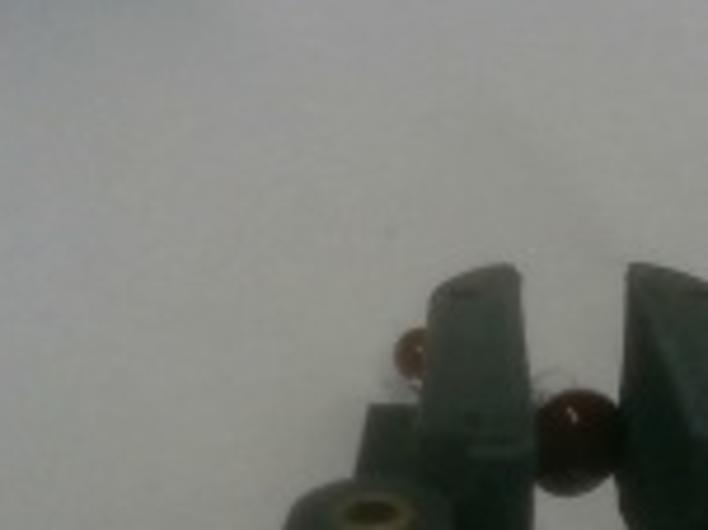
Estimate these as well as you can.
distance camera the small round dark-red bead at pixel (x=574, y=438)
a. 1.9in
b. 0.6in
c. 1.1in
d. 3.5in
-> d
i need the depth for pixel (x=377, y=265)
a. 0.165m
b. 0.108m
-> a
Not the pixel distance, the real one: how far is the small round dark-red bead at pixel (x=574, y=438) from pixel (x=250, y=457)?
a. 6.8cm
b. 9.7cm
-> a
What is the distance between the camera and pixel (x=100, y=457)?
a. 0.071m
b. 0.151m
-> b
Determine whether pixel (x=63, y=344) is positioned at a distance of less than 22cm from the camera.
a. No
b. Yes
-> b
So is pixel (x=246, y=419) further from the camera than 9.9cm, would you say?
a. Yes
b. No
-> a
